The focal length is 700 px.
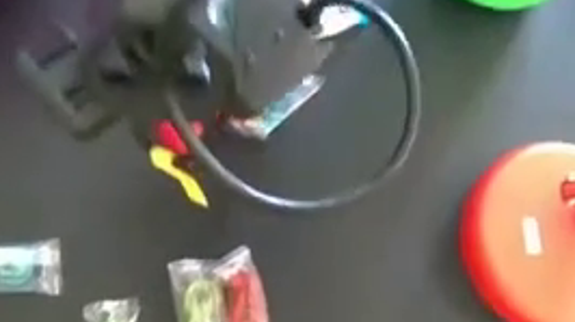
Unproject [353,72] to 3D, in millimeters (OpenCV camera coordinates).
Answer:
(52, -67, 557)

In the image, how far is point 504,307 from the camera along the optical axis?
0.477 meters

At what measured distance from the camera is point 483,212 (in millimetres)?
494

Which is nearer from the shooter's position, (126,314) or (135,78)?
(135,78)

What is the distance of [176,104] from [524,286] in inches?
11.79

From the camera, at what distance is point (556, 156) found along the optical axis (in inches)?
20.34

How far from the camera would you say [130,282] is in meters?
0.469

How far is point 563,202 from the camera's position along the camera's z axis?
0.500 metres

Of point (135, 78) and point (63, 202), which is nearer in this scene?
point (135, 78)

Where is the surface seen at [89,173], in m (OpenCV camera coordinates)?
(-0.139, 0.010, 0.497)

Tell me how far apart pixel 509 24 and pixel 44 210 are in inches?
15.57

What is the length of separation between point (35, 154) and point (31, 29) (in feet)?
0.337

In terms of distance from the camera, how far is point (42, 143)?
0.502 meters

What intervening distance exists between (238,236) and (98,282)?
0.329 feet

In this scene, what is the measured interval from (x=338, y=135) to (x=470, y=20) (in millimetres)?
158

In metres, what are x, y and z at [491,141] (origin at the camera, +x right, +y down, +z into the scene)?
(0.159, -0.014, 0.547)

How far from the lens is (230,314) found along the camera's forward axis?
462 millimetres

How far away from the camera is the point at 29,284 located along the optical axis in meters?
0.457

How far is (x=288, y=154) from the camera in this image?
522 mm

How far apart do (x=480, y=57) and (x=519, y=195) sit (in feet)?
0.436
